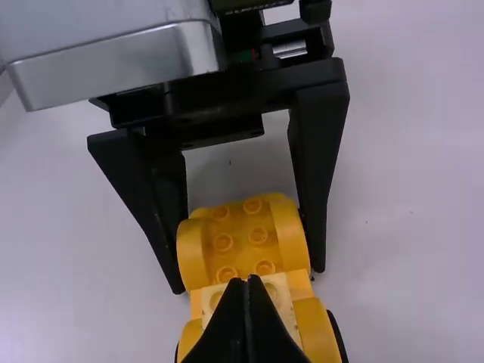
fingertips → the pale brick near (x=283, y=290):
2 centimeters
